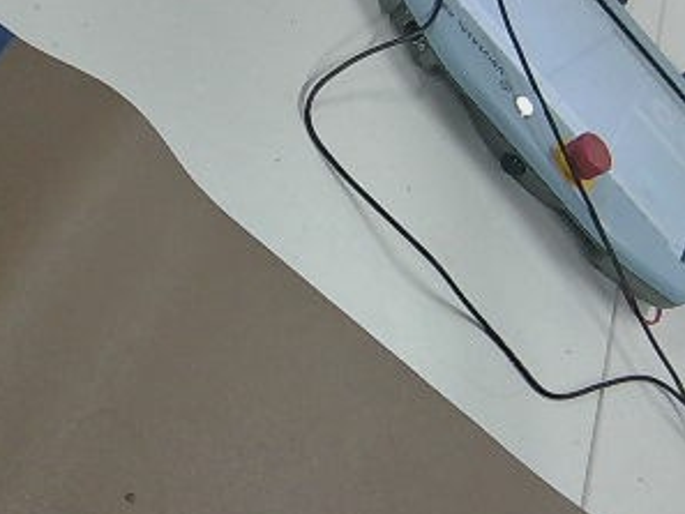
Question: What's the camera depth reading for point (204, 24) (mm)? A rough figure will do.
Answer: 588

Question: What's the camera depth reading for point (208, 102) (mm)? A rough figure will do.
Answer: 566

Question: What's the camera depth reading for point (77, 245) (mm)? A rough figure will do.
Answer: 343

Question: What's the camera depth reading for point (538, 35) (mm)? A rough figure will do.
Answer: 754

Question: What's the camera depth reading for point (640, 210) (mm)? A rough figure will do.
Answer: 743

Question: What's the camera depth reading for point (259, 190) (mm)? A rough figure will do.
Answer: 564

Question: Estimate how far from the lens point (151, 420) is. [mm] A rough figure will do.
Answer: 337

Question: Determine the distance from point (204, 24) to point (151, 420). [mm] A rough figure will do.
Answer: 311

